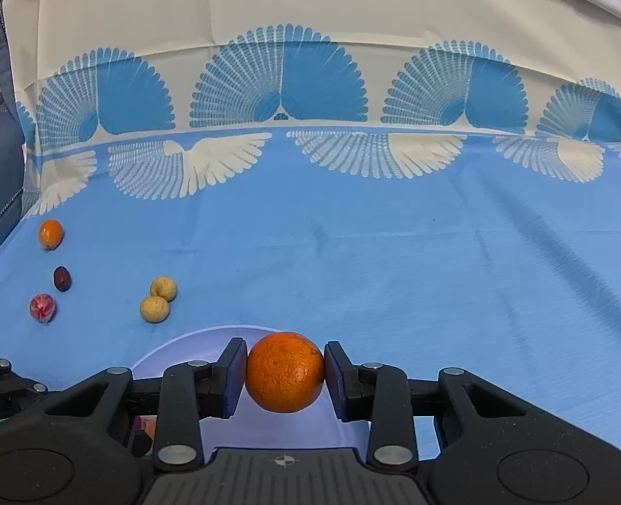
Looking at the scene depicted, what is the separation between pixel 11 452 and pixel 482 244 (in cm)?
41.5

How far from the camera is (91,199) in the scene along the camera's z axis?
1.632ft

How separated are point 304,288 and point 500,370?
195 mm

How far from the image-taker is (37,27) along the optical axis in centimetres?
41.6

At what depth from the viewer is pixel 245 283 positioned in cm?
35.9

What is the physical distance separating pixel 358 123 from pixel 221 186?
246 mm

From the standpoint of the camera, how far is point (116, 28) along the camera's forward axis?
1.466ft

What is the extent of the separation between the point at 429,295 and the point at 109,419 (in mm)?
310

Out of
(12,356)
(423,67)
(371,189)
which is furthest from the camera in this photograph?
(423,67)

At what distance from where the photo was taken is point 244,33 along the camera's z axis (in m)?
0.479

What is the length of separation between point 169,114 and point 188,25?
15.3 centimetres

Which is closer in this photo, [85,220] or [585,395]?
[585,395]

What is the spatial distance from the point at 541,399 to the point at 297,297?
0.239 metres

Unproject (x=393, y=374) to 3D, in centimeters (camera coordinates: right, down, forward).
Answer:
(2.3, 3.3, 9.5)

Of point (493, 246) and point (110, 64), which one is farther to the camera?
point (110, 64)

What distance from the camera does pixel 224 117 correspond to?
0.550 meters

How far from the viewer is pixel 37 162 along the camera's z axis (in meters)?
0.520

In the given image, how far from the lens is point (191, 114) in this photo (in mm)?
542

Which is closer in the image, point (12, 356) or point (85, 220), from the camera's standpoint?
point (12, 356)

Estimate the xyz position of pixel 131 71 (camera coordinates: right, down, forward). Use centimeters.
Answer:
(-28.3, -29.6, 48.9)

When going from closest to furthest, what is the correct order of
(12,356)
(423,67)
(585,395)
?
(585,395) → (12,356) → (423,67)

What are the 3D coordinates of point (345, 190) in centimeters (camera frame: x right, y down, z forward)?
(4.5, -7.8, 45.7)

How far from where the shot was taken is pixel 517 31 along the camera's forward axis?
46.9cm
